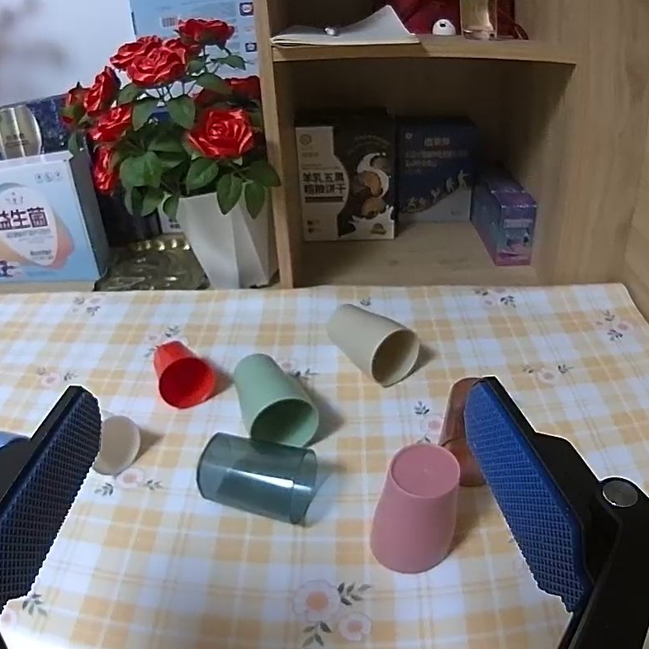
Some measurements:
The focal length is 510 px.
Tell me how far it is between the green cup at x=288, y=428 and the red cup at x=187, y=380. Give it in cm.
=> 13.3cm
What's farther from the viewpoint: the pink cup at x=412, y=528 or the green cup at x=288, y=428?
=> the green cup
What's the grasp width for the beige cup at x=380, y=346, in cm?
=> 6.2cm
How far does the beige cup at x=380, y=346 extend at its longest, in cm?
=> 11.4cm
